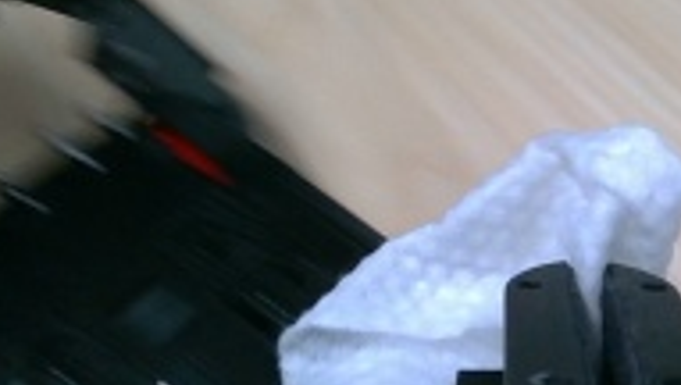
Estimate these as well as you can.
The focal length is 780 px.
Estimate the camera's range to pixel (172, 244).
~14.5 centimeters
Find the depth of pixel (144, 351).
~13.5 centimeters
How far does the camera sit from pixel (522, 130)?
~18.6 centimeters
Who's farther from the camera here, pixel (5, 361) or pixel (411, 169)?
Pixel (411, 169)
depth from camera for pixel (550, 26)
~20.9 centimeters
What distance is pixel (336, 33) from the camera at?
~22.3 centimeters
